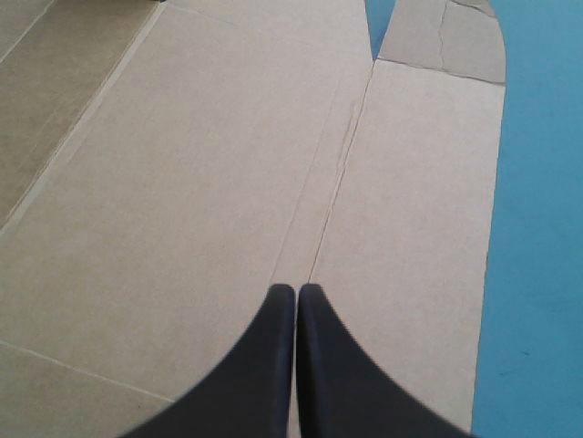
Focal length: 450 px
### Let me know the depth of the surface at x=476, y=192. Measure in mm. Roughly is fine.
295 mm.

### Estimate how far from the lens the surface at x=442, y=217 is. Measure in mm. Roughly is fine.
286 mm.

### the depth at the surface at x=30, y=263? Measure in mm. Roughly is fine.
268 mm.

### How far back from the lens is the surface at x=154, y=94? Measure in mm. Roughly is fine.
336 mm.

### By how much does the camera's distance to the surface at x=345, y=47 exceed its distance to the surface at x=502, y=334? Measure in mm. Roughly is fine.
113 mm.

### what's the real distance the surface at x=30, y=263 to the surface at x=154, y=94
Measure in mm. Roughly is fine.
144 mm.

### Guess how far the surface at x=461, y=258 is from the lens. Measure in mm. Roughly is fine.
272 mm.

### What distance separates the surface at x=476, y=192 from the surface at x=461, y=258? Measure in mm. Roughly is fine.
50 mm.

